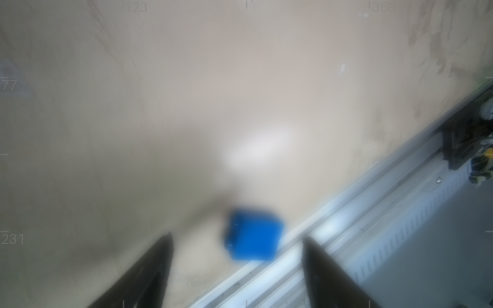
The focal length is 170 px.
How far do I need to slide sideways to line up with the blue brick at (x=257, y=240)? right: 16 mm
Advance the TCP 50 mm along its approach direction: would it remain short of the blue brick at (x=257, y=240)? no
